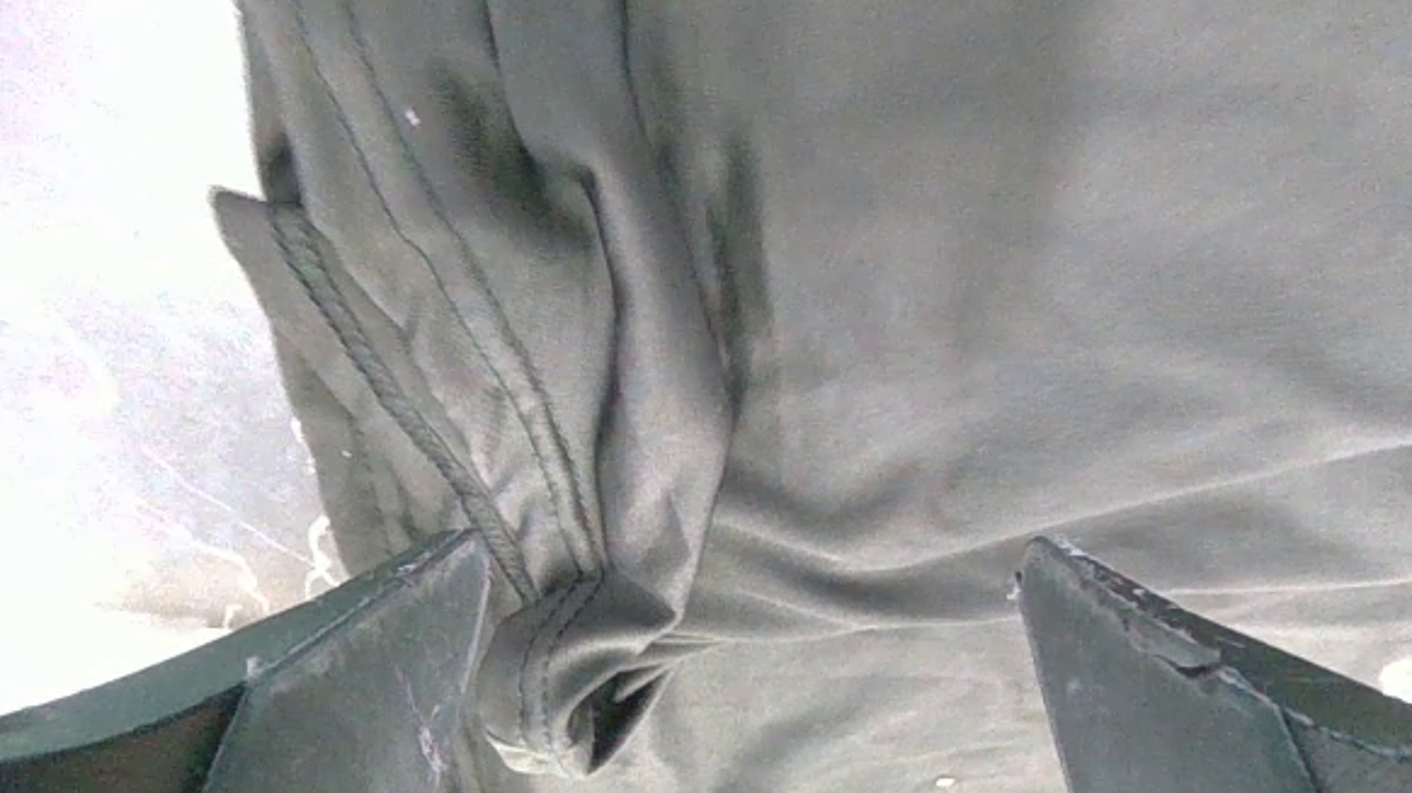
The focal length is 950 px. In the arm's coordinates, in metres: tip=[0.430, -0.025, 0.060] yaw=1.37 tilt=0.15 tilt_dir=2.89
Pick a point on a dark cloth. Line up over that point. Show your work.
Dark cloth: pixel (765, 238)
Going straight down, the gripper lands at: (754, 370)
Gap right in the picture: about 0.001 m
Gap up in the picture: about 0.029 m
Picture right, in the arm's axes = (cos(yaw), sin(yaw)) = (cos(1.37), sin(1.37)) = (0.199, 0.980)
Picture up, in the arm's axes = (-sin(yaw), cos(yaw)) = (-0.980, 0.199)
Move = gap right * picture right + gap up * picture up = 0.001 * (0.199, 0.980) + 0.029 * (-0.980, 0.199) = (-0.028, 0.007) m
Target = tip + move = (0.430, -0.025) + (-0.028, 0.007) = (0.402, -0.018) m
Distance to move = sqrt((-0.028)^2 + 0.007^2) = 0.029 m
Lined up before moving (within 0.02 m)? 0.029 >= 0.02, so no
